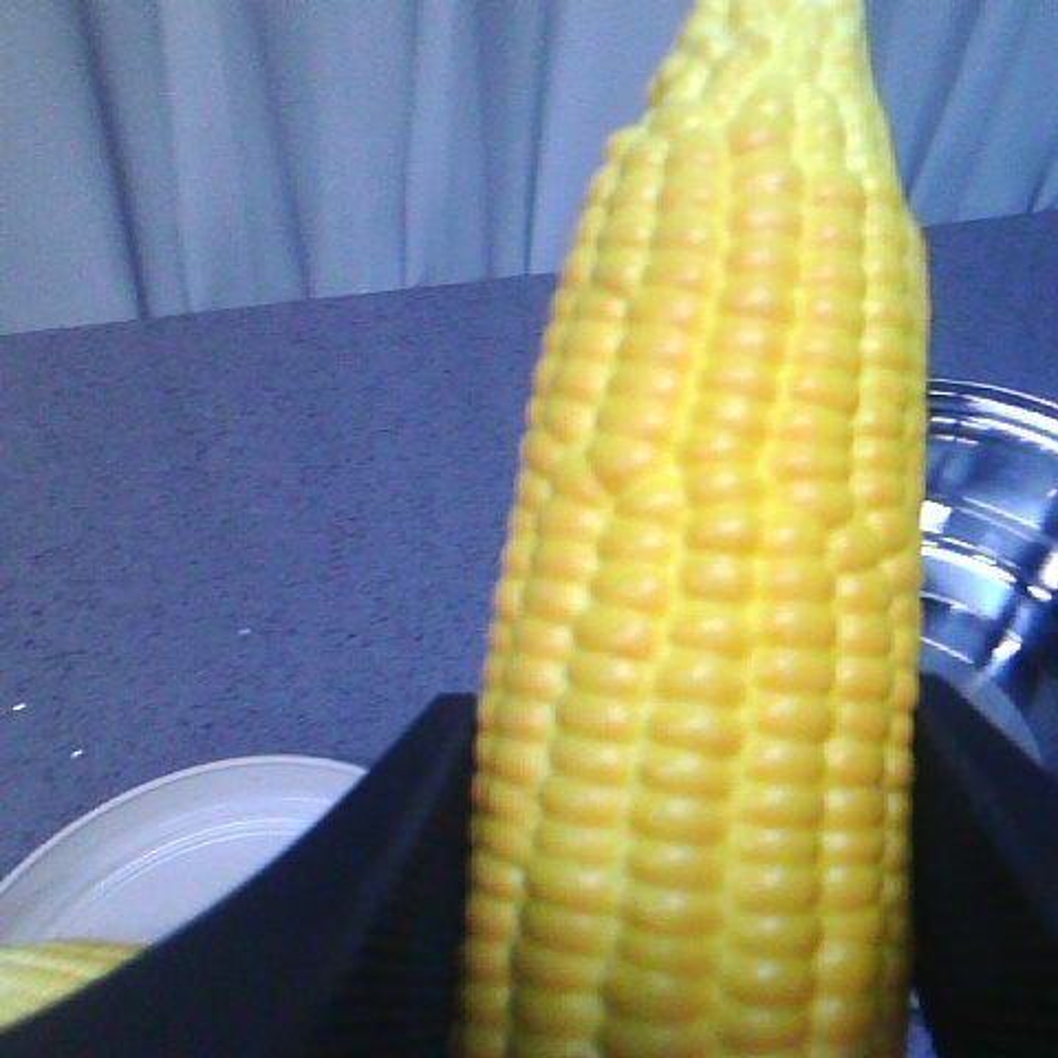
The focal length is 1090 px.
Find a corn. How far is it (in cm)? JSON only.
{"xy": [693, 792], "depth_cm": 9.1}
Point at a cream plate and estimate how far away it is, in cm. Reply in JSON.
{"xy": [135, 869], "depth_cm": 41.3}
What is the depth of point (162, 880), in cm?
41.2
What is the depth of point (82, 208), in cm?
59.0
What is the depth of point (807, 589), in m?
0.095
